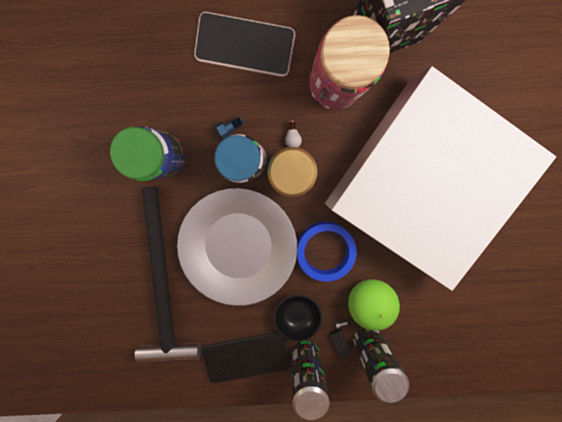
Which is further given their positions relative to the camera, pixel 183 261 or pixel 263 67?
pixel 183 261

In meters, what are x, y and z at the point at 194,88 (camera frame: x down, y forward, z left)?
(-0.201, 0.540, 0.141)

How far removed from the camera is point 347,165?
0.555m

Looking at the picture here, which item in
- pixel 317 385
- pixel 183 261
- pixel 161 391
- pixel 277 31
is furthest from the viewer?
pixel 161 391

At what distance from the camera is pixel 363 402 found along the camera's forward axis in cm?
81.5

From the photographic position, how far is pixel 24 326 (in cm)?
60.0

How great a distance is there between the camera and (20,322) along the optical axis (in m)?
0.599

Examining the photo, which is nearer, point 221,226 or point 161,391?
point 221,226

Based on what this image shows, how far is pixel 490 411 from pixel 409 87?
0.761m

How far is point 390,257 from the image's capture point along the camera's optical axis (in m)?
0.577

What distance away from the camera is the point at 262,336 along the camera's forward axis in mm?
591

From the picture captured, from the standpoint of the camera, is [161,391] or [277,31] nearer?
[277,31]

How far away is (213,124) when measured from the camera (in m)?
0.548

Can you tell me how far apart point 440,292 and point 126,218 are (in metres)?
0.566

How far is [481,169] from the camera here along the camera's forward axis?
1.544 feet

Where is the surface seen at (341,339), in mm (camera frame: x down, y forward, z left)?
(228, 585, -107)

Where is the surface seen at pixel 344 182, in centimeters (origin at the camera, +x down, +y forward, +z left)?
(-4.5, 51.7, -10.0)

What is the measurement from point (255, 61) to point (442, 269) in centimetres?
43.1

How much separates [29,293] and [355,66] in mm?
659

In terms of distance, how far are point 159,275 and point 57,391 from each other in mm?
317

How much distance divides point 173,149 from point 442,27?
18.29 inches

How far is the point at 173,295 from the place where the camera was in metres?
0.590

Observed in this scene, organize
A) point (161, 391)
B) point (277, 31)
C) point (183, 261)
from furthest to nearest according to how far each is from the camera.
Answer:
1. point (161, 391)
2. point (183, 261)
3. point (277, 31)
